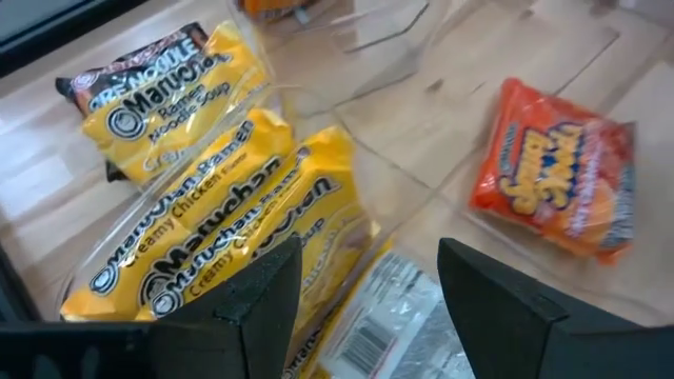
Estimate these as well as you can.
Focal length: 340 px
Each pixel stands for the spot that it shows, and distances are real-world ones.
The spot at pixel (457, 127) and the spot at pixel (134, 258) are 26.7 cm apart.
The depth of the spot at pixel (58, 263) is 26.0 cm.
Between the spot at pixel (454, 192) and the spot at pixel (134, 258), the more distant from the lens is the spot at pixel (454, 192).
